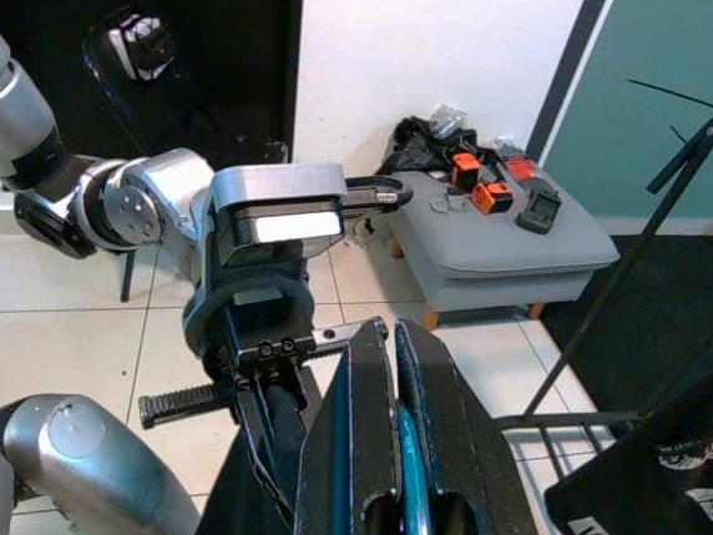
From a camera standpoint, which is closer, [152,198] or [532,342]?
[152,198]

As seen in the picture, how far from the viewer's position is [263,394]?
22.0 centimetres

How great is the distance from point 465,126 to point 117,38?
2.643 feet

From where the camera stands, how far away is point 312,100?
47.05 inches

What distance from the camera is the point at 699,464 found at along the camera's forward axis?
0.537 m

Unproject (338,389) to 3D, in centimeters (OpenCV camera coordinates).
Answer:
(-0.3, 2.0, 8.2)

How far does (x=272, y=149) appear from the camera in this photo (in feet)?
3.901

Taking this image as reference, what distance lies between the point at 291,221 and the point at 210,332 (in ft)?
0.276

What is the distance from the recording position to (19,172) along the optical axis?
1.136 feet

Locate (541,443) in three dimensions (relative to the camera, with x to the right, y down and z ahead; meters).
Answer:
(0.413, 0.392, 1.123)

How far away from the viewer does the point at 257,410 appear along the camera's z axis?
215 mm

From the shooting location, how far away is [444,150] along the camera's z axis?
1.218 metres

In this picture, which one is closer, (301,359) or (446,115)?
(301,359)

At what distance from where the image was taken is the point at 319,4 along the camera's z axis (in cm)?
107.4

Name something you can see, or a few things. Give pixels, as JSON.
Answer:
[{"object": "grey footstool", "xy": [497, 242]}, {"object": "teal hanger", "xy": [411, 480]}]

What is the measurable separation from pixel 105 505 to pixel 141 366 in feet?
2.720

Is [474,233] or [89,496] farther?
[474,233]
